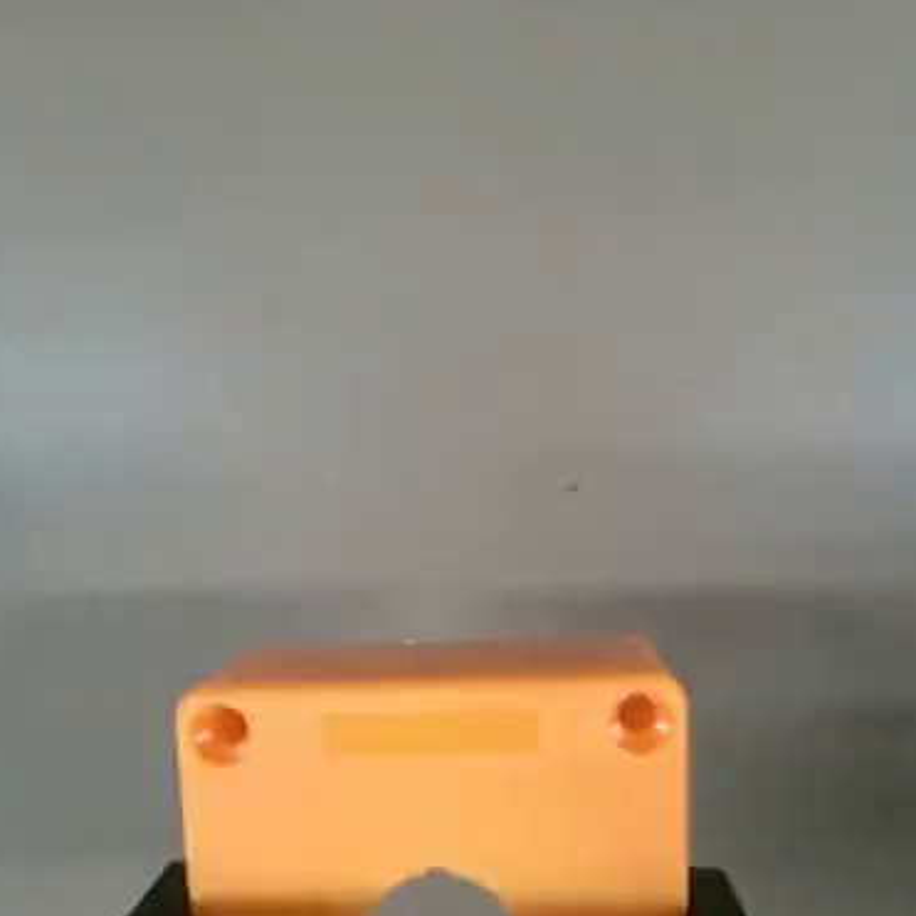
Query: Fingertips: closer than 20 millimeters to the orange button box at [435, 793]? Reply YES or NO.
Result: NO
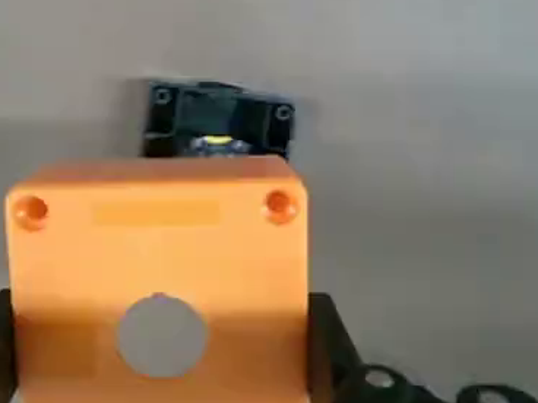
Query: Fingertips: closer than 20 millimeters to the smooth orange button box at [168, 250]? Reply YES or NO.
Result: NO
